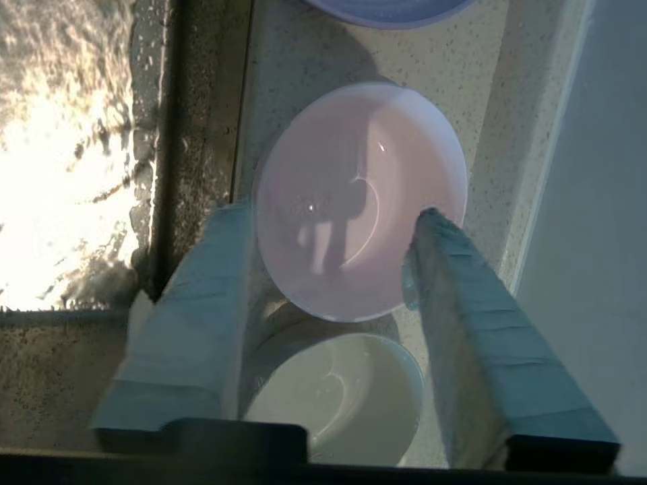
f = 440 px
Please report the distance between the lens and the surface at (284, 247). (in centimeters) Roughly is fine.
25
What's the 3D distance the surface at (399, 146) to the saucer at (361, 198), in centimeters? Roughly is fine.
4
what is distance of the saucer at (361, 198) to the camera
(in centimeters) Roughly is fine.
27
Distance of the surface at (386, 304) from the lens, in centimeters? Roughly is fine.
27
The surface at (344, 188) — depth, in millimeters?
263
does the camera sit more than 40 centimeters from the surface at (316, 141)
nope
